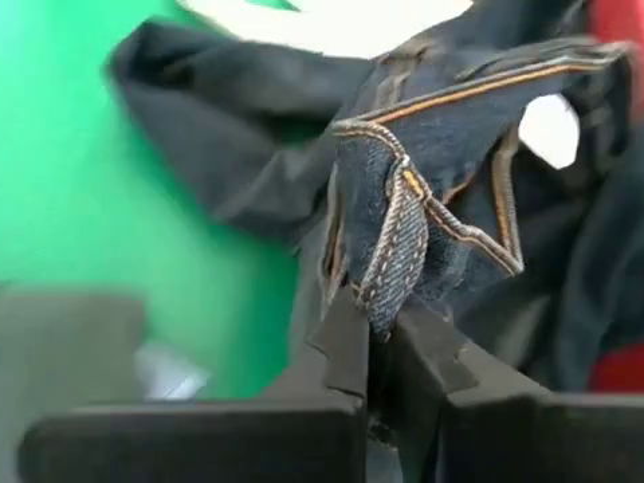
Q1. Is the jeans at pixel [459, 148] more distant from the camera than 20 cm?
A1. no

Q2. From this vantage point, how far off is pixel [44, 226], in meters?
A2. 0.356 m, roughly.

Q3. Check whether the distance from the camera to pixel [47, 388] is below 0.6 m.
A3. yes

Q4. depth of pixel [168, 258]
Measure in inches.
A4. Maybe 14.7 in.

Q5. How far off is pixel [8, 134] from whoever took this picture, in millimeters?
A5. Looks like 375 mm.

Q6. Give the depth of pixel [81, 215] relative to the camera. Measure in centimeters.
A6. 36.6 cm or so.

